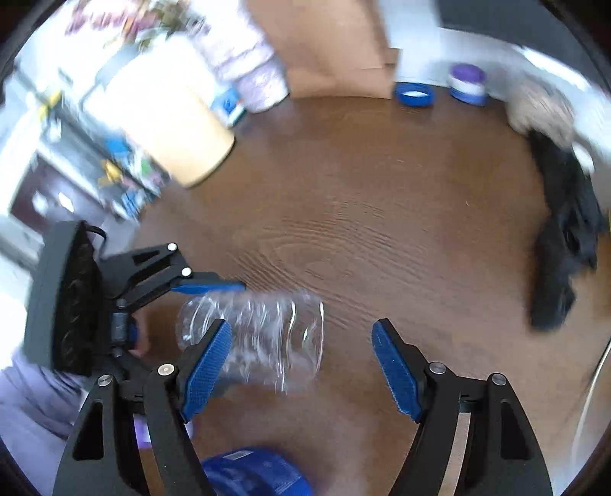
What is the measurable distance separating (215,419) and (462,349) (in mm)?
209

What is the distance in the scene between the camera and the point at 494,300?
0.121 m

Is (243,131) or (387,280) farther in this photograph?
(243,131)

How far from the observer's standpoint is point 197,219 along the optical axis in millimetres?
307

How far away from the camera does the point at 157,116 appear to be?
254mm

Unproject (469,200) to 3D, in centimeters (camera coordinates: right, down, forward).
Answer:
(14.1, -5.0, 15.8)

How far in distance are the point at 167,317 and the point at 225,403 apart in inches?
5.53

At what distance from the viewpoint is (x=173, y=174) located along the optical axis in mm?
349

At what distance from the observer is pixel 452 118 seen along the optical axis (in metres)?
0.201

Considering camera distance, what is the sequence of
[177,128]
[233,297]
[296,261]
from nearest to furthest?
[233,297]
[296,261]
[177,128]

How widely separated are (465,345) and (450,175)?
14.7cm

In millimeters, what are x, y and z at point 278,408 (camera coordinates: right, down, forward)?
(-18, 113, 152)

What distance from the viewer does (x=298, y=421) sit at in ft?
0.465

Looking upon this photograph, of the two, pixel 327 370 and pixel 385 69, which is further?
pixel 385 69

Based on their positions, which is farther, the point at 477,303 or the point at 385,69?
the point at 385,69

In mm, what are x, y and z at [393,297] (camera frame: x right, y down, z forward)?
(64, 26, 156)

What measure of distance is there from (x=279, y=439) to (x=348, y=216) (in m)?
0.195

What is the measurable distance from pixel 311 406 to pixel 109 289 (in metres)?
0.172

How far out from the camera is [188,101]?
266 mm

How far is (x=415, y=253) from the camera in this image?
0.531 ft

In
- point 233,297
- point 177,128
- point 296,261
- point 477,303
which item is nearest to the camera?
point 477,303

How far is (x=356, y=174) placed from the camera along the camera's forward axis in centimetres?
21.9

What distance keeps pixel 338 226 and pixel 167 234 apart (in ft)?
0.931
